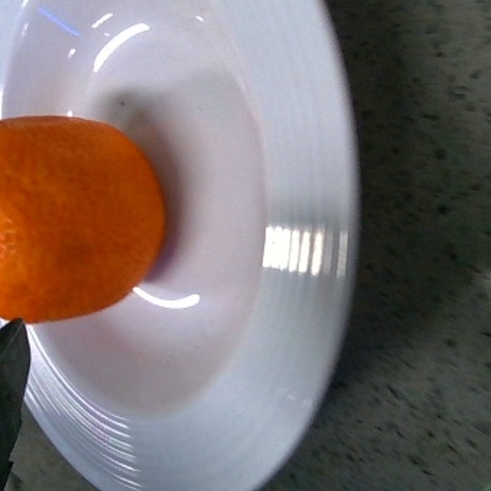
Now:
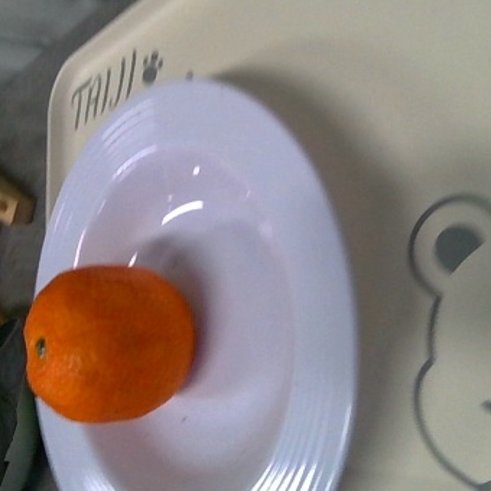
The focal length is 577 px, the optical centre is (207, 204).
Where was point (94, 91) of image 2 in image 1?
out of view
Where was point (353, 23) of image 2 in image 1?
out of view
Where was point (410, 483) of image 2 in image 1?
out of view
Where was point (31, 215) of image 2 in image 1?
out of view
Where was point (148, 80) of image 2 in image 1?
out of view
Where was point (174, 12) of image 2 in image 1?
out of view
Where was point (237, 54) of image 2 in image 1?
out of view
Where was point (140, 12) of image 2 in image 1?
out of view
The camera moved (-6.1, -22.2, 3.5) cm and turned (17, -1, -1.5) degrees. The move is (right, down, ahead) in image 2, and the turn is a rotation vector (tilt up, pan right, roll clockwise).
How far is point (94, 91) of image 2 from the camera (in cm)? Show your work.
Match in image 1: out of view, so can't triangulate
Depth by eye ≈ 39.4 cm
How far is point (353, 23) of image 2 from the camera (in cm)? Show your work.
Match in image 1: out of view, so can't triangulate
Depth by eye ≈ 22.9 cm
